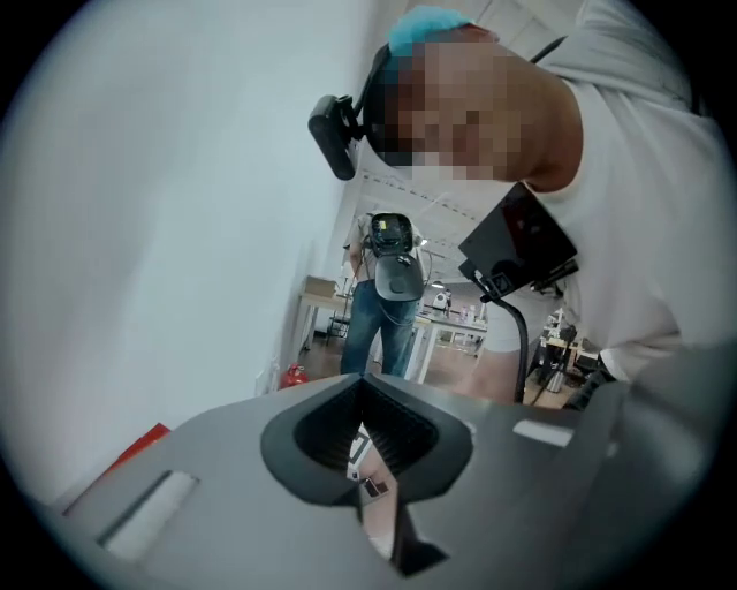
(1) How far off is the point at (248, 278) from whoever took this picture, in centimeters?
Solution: approx. 41.4 centimeters
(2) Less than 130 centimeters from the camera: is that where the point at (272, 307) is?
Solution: yes
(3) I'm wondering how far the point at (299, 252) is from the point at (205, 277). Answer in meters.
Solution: approx. 0.713 meters
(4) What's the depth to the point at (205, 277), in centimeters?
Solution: approx. 24.5 centimeters
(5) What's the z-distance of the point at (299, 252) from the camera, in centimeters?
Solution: approx. 92.3 centimeters
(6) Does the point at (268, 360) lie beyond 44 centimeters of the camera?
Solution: yes
